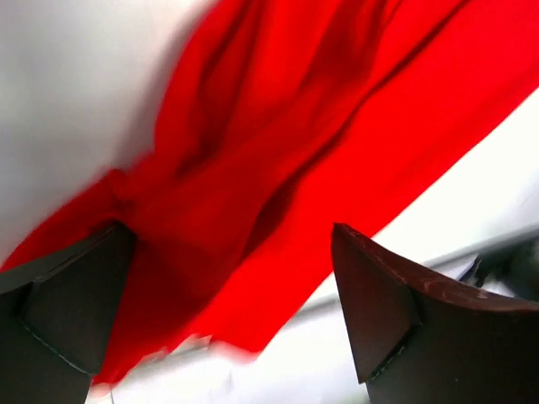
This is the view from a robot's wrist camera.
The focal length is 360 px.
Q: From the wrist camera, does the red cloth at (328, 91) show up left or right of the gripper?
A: Pretty sure it's right.
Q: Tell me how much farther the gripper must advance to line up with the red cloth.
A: Approx. 3.3 centimetres.
